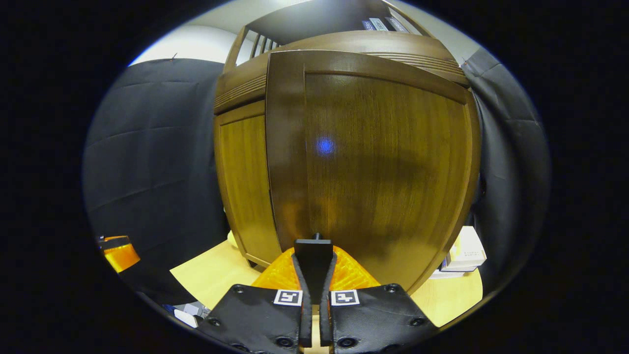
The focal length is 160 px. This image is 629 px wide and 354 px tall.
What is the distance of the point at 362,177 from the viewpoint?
0.12 meters

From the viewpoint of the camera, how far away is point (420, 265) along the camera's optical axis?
0.416 feet

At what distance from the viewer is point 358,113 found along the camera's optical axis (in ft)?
0.33

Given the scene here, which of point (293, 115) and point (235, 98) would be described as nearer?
point (293, 115)

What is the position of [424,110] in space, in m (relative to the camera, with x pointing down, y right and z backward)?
(-0.061, 0.083, -0.088)

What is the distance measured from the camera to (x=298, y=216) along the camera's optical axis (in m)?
0.13

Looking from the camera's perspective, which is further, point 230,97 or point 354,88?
point 230,97

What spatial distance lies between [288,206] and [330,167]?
4.8cm

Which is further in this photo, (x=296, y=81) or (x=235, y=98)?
(x=235, y=98)

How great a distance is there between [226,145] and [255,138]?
0.184 feet

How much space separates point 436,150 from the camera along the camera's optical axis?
9.4 cm

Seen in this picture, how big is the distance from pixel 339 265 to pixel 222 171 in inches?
8.02

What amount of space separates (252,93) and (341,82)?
0.337 feet

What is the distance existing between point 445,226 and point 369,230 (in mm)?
79

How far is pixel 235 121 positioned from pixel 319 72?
0.404 ft

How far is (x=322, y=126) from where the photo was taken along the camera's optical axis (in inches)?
4.39

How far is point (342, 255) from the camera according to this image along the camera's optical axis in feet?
0.36

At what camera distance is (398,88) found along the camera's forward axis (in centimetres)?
8.8

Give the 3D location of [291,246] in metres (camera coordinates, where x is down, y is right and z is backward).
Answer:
(0.065, -0.021, -0.126)

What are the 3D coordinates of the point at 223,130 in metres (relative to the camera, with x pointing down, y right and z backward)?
(-0.078, -0.125, -0.176)

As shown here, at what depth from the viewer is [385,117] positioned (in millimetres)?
98
